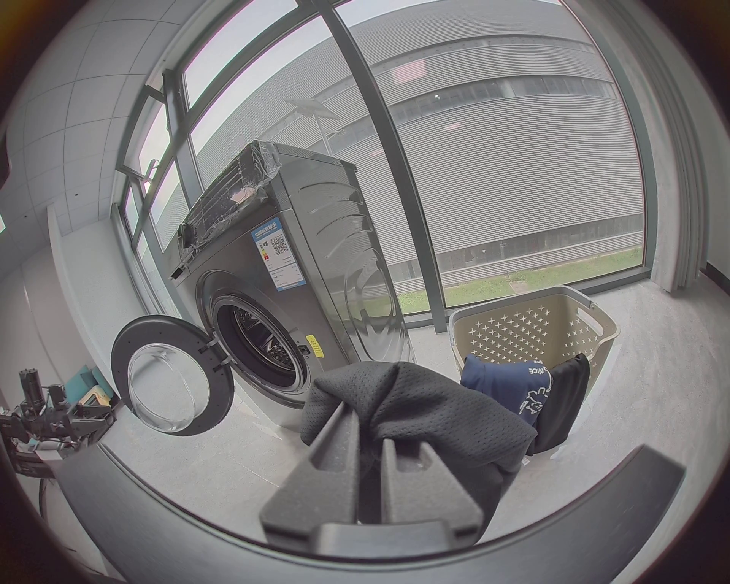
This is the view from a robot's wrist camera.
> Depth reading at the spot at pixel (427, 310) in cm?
114 cm
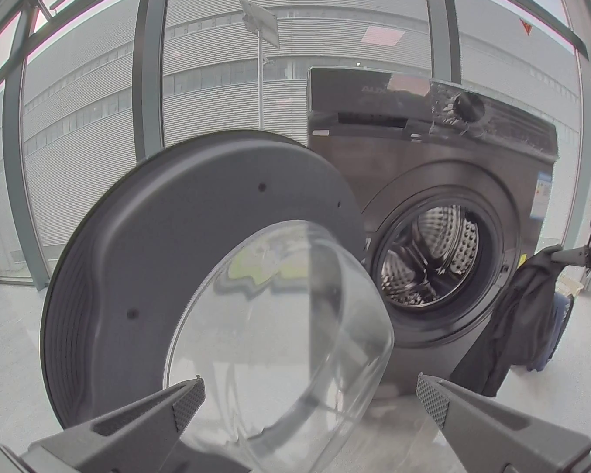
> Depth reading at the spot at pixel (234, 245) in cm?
17 cm
